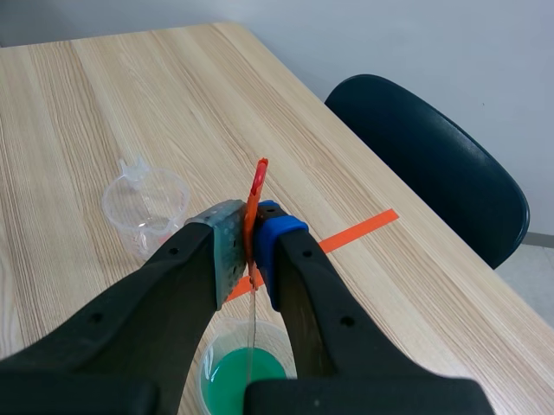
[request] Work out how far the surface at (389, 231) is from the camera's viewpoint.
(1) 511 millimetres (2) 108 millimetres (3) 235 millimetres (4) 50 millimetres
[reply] 1
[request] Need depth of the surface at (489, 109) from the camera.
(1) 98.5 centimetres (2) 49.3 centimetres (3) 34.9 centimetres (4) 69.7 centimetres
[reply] 1
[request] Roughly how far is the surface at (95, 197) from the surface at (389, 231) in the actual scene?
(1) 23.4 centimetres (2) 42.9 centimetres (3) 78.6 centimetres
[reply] 2
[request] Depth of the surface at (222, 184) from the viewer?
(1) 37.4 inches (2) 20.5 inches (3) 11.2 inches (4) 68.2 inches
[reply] 2
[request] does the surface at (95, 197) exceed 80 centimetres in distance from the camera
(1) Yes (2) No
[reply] 2
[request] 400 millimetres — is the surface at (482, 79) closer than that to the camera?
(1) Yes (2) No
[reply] 2
